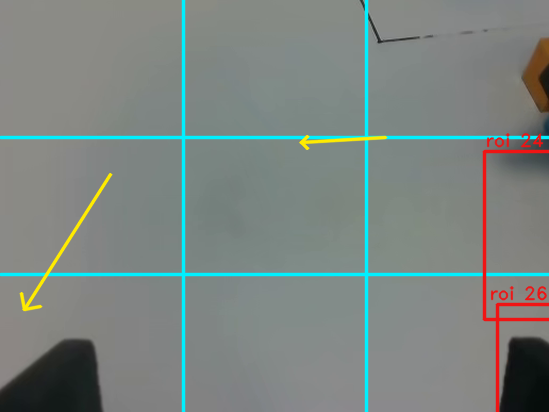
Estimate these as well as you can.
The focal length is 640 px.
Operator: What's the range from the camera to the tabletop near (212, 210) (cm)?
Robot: 42.3
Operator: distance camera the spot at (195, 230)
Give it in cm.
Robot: 41.3
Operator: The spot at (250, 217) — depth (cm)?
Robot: 42.1
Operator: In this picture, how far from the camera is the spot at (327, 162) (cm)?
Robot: 45.2
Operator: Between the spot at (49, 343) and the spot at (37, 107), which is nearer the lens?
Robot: spot at (49, 343)
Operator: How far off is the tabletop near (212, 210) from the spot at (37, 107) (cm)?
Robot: 15.6
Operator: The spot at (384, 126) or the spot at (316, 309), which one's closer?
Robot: spot at (316, 309)
